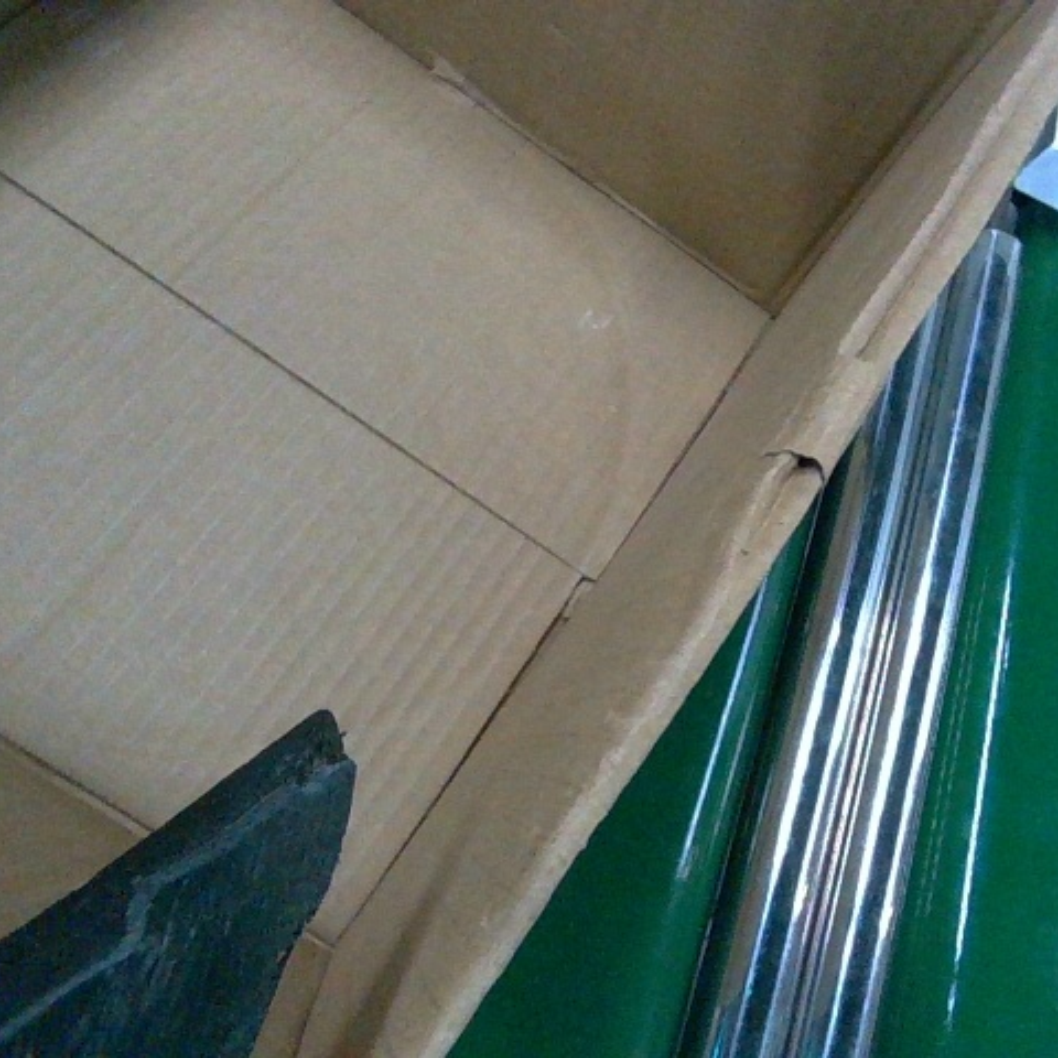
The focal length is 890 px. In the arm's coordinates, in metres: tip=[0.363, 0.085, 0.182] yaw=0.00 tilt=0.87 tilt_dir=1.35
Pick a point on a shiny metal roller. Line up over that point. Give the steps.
Shiny metal roller: at (887, 664)
Where the gripper would land: (649, 764)
Error right in the picture ~ 0.159 m
Error up in the picture ~ 0.060 m
Picture right, in the arm's axes = (cos(yaw), sin(yaw)) = (cos(0.00), sin(0.00)) = (1.000, 0.000)
Picture up, in the arm's axes = (-sin(yaw), cos(yaw)) = (0.000, 1.000)
Move = error right * picture right + error up * picture up = 0.159 * (1.000, 0.000) + 0.060 * (0.000, 1.000) = (0.159, 0.060) m
New position = tip + move = (0.363, 0.085) + (0.159, 0.060) = (0.522, 0.145) m
Distance to move = sqrt(0.159**2 + 0.060**2) = 0.170 m
Lined up before moving (within 0.02 m)? 0.170 >= 0.02, so no
